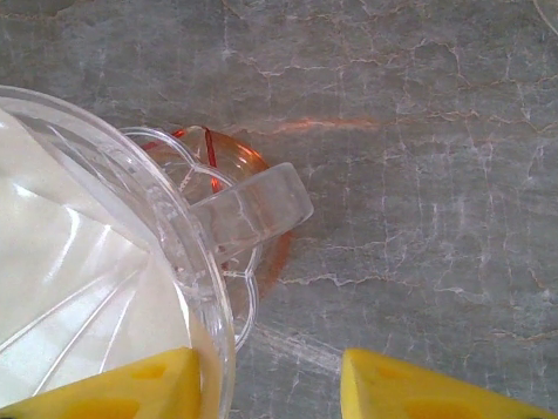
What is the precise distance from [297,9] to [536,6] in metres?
0.12

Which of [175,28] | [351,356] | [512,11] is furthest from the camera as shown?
[175,28]

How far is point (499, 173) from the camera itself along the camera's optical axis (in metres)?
0.23

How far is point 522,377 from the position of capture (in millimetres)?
242

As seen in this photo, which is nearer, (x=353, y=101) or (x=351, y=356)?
(x=351, y=356)

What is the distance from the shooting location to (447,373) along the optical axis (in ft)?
0.81

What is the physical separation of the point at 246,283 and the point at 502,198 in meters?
0.14

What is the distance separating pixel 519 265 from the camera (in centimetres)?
23.7

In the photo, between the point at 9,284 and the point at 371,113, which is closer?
the point at 9,284

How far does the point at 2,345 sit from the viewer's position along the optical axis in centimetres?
12.4

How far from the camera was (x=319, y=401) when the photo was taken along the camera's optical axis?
0.850ft

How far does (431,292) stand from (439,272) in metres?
0.01

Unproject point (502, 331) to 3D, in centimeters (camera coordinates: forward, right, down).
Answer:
(24.2, 11.7, 6.4)

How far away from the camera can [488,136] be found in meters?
0.23

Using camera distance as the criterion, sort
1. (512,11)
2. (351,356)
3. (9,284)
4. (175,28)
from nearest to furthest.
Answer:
(351,356)
(9,284)
(512,11)
(175,28)

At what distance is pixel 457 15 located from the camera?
23.0cm

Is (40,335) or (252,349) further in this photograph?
(252,349)

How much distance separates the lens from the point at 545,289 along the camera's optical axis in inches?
9.32

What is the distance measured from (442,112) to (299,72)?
0.253 feet

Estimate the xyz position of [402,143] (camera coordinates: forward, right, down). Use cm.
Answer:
(23.9, 6.4, -3.4)

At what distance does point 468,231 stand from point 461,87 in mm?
74

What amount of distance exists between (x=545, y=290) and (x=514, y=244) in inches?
1.12

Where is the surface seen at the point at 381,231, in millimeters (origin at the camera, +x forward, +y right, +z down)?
(245, 55, 12)
